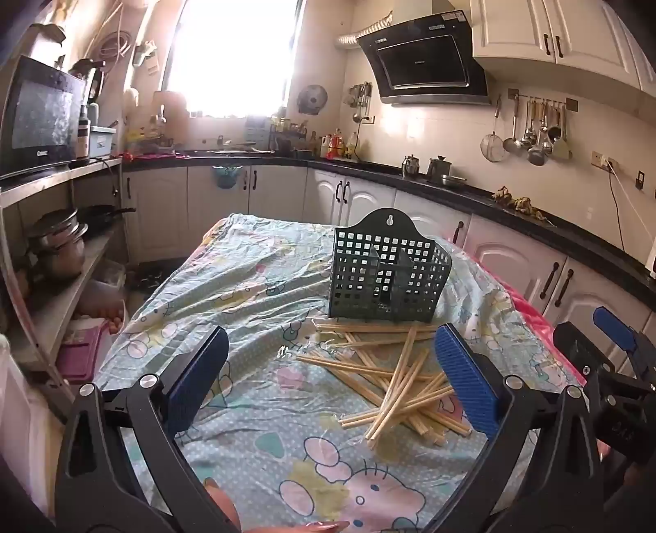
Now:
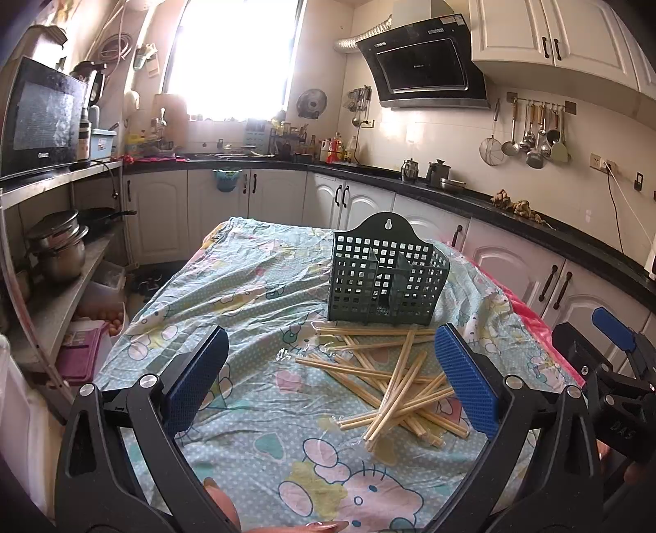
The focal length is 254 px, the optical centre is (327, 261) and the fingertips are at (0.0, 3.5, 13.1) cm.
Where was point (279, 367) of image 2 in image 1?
[279, 365]
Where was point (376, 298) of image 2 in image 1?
[378, 295]
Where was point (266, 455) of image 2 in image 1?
[267, 454]
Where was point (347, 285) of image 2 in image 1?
[348, 281]
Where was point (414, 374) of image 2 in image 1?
[416, 371]
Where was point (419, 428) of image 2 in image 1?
[421, 426]
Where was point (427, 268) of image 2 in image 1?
[428, 264]
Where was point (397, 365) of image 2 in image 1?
[398, 363]
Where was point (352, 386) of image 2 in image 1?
[354, 384]
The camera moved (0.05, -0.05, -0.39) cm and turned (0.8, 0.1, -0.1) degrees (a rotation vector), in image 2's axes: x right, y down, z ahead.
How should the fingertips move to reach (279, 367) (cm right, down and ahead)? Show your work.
Same point in image 1: (279, 365)
Lens distortion: small
Corrected for the turn = (279, 365) rotated by (-0.8, -0.1, 0.1) degrees = (278, 369)
Shift in y = 369 - 367 = 2 px, too small to triangulate
Depth by eye ≈ 28.1 cm
Right of the camera ≈ -5.8 cm
Down from the camera ≈ 12.8 cm
Offset = (right, down, depth) - fingertips = (-5.8, 12.8, 28.1) - (0.0, 3.5, 13.1) = (-5.8, 9.3, 15.0) cm
Is that point where the fingertips would close? no
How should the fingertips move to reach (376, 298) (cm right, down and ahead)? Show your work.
Same point in image 1: (378, 295)
Lens distortion: small
Corrected for the turn = (378, 295) rotated by (-0.8, -0.1, 0.1) degrees = (378, 299)
Shift in x = 378 - 376 = 2 px, too small to triangulate
Depth by eye ≈ 37.2 cm
Right of the camera ≈ 7.4 cm
Down from the camera ≈ 5.6 cm
Offset = (right, down, depth) - fingertips = (7.4, 5.6, 37.2) - (0.0, 3.5, 13.1) = (7.4, 2.1, 24.1) cm
Is that point where the fingertips would close? no
